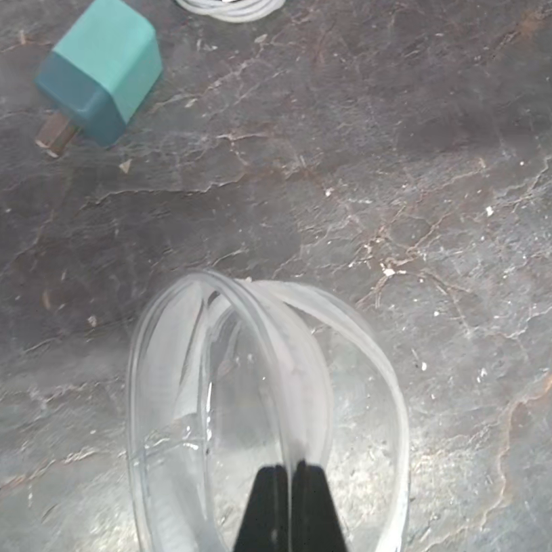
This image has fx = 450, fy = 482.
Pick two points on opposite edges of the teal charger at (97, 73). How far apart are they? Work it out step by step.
True span ≈ 7.2 cm
Opposite edges: (49, 151), (137, 12)
Span in the image = √((137 − 49)² + (151 − 12)²) = 165 px
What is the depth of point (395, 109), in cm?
23.9
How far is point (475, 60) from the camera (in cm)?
24.9
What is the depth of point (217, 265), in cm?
21.7
